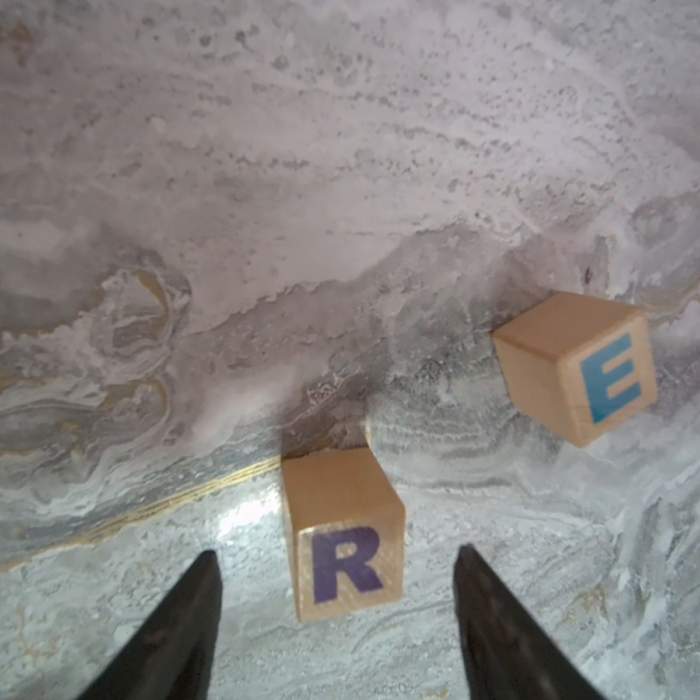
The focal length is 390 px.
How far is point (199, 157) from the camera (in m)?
0.097
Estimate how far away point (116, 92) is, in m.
0.090
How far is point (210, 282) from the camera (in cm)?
10.5
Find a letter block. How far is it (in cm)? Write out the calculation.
Position in the image: (345, 511)
Edge pixels: (286, 541), (404, 524)
Size in the image = sqrt((404 - 286)**2 + (541 - 524)**2) = 119 px
Real size ~ 3.1 cm
Distance from the camera = focal length * real size / size in the image = 390 * 3.1 / 119 = 10.2 cm
